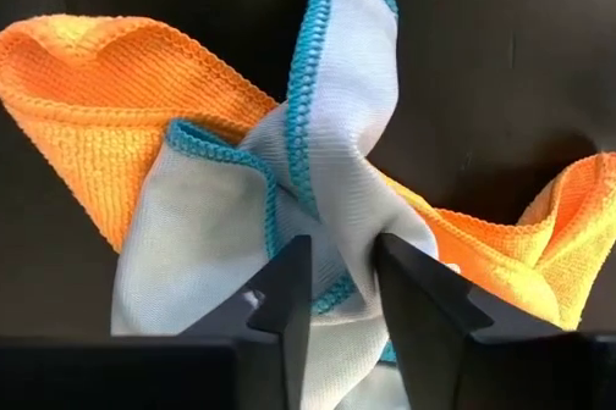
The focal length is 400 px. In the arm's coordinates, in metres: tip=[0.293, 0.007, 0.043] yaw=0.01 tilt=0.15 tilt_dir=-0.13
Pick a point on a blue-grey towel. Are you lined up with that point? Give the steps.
Blue-grey towel: at (295, 203)
Where the gripper would land: (354, 255)
Gap right in the picture ~ -0.015 m
Gap up in the picture ~ 0.011 m
Picture right, in the arm's axes = (cos(yaw), sin(yaw)) = (cos(0.01), sin(0.01)) = (1.000, 0.010)
Picture up, in the arm's axes = (-sin(yaw), cos(yaw)) = (-0.010, 1.000)
Move = gap right * picture right + gap up * picture up = -0.015 * (1.000, 0.010) + 0.011 * (-0.010, 1.000) = (-0.015, 0.011) m
New position = tip + move = (0.293, 0.007) + (-0.015, 0.011) = (0.278, 0.018) m
Length of the move = sqrt((-0.015)**2 + 0.011**2) = 0.019 m
Lined up (within 0.02 m)? 0.019 < 0.02, so yes
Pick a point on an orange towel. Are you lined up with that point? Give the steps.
Orange towel: at (99, 106)
Where the gripper would land: (354, 255)
Gap right in the picture ~ -0.068 m
Gap up in the picture ~ 0.038 m
Picture right, in the arm's axes = (cos(yaw), sin(yaw)) = (cos(0.01), sin(0.01)) = (1.000, 0.010)
Picture up, in the arm's axes = (-sin(yaw), cos(yaw)) = (-0.010, 1.000)
Move = gap right * picture right + gap up * picture up = -0.068 * (1.000, 0.010) + 0.038 * (-0.010, 1.000) = (-0.068, 0.037) m
New position = tip + move = (0.293, 0.007) + (-0.068, 0.037) = (0.225, 0.044) m
Length of the move = sqrt((-0.068)**2 + 0.037**2) = 0.077 m
Lined up (within 0.02 m)? 0.077 >= 0.02, so no
